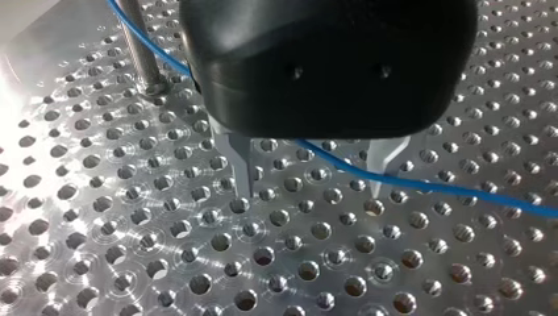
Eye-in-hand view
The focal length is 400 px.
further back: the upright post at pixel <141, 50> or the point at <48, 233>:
the upright post at pixel <141, 50>
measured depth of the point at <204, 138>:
0.21 m
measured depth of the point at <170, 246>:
0.18 m
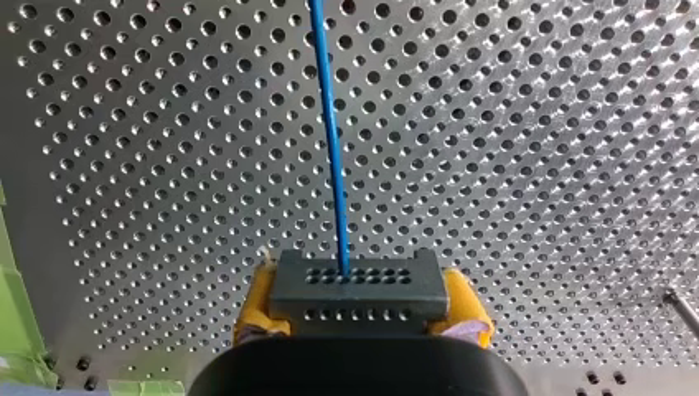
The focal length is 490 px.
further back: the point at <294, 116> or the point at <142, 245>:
the point at <142, 245>
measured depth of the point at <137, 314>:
0.43 m
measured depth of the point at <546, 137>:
0.35 m
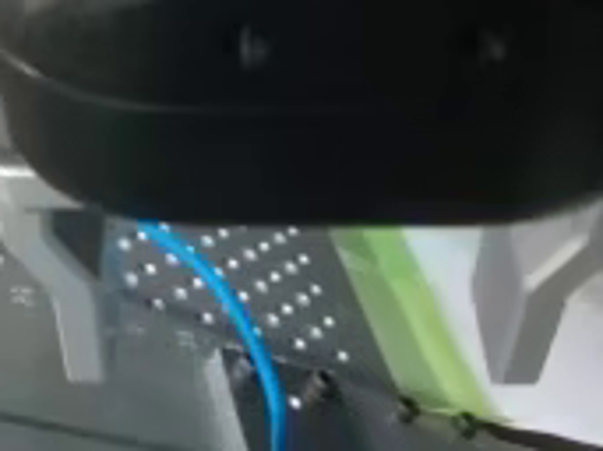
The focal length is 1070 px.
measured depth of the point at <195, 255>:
0.41 m
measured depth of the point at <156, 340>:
0.36 m
